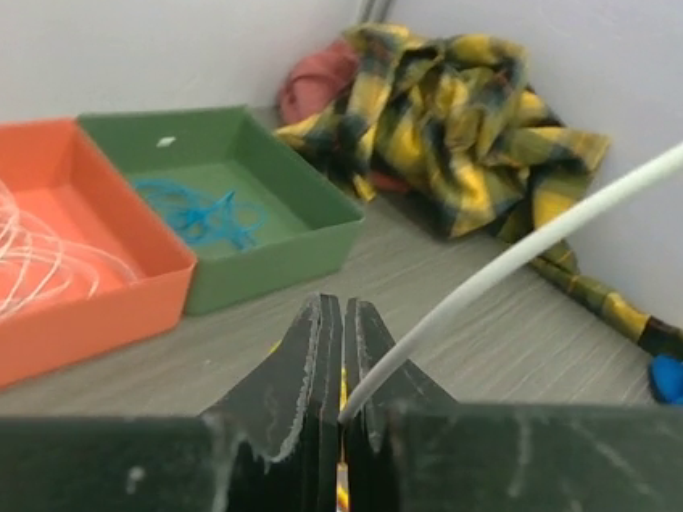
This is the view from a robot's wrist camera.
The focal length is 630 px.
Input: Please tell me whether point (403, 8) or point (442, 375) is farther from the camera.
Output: point (403, 8)
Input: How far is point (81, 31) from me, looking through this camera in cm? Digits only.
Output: 59.1
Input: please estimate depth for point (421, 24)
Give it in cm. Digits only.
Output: 80.8
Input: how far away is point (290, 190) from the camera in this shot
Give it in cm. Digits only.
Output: 63.5
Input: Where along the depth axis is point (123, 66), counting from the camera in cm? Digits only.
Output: 64.6
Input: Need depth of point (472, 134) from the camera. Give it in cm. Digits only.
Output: 64.8
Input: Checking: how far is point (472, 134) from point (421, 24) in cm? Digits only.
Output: 23.8
